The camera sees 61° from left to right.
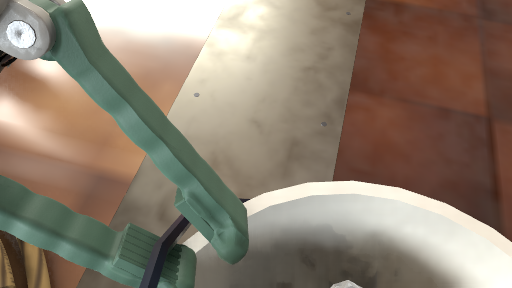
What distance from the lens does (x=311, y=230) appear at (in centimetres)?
31.8

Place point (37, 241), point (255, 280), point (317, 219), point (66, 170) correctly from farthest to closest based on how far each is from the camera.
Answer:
1. point (66, 170)
2. point (255, 280)
3. point (317, 219)
4. point (37, 241)

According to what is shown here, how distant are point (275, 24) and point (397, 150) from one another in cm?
34.2

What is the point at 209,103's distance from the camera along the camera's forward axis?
694mm

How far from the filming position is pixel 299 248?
1.099 ft

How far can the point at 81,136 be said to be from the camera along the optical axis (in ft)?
2.110

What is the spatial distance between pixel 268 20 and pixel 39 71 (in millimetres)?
416

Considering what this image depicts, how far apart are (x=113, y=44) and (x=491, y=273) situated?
687 millimetres

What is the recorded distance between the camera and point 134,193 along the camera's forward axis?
587 millimetres

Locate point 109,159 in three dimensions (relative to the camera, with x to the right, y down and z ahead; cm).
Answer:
(-20.9, 2.2, 62.0)

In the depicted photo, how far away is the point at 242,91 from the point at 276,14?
0.725ft

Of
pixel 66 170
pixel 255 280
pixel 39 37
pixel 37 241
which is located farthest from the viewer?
pixel 66 170

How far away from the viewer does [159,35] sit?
31.19 inches

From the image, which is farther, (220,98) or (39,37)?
(220,98)

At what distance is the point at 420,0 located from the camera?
901 mm

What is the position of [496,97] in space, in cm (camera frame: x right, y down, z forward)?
(40.8, -7.9, 73.6)

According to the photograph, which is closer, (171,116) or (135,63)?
(171,116)

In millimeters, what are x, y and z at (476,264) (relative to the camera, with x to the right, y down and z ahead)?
(146, 80, 288)

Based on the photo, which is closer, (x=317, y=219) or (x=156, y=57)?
(x=317, y=219)

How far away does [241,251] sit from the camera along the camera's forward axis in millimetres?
189

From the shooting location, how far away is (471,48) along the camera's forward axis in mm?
813

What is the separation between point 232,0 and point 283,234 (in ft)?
2.168

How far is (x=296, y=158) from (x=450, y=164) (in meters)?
0.230
